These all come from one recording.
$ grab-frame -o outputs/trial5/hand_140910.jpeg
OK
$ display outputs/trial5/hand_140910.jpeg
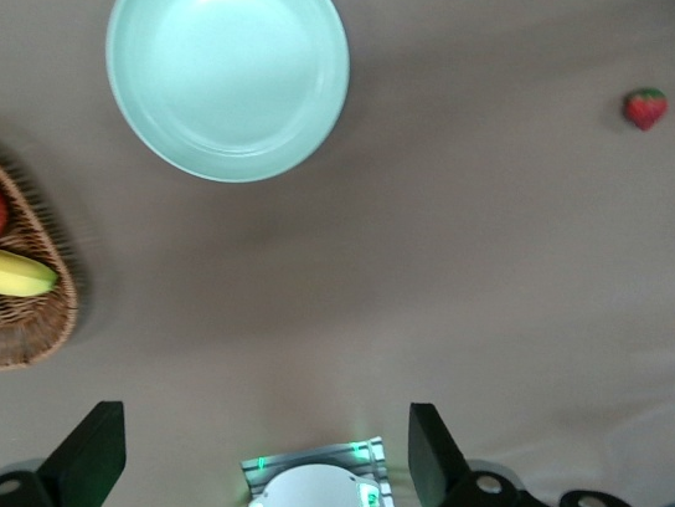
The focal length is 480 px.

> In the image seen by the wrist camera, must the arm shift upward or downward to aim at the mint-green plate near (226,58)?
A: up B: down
A
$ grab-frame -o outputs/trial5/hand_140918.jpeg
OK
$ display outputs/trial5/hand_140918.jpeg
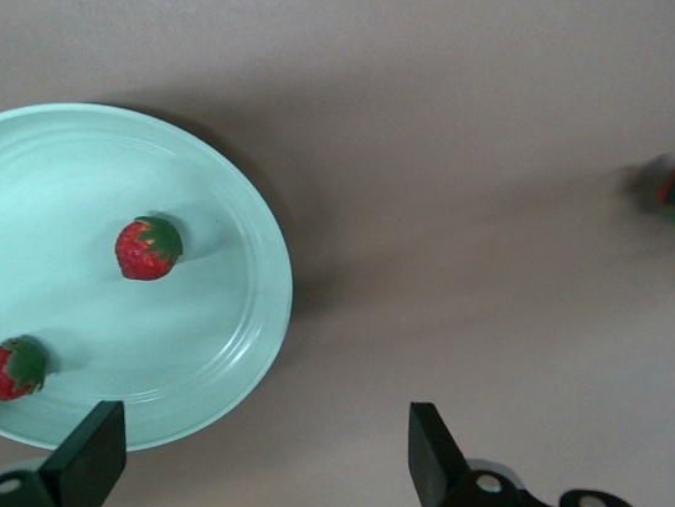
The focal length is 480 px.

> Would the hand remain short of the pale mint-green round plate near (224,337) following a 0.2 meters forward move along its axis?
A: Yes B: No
B
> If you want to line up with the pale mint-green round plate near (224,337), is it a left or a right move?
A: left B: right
A
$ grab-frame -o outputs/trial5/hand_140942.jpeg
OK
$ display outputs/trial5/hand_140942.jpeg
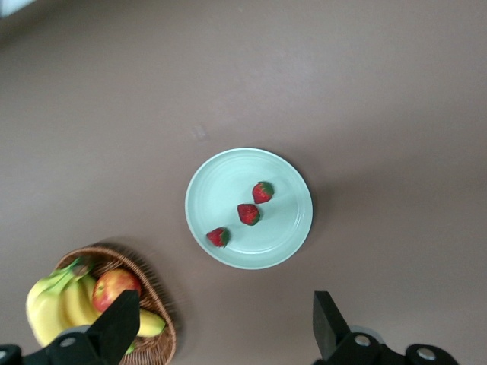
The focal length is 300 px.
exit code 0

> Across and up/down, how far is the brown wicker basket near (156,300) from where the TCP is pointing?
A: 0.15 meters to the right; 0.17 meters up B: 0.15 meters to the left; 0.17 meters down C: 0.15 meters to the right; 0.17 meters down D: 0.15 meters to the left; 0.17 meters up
B
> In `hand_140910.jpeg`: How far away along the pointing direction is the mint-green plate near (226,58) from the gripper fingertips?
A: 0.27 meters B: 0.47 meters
A
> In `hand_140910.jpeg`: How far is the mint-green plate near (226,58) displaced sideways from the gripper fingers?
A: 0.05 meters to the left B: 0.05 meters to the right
A
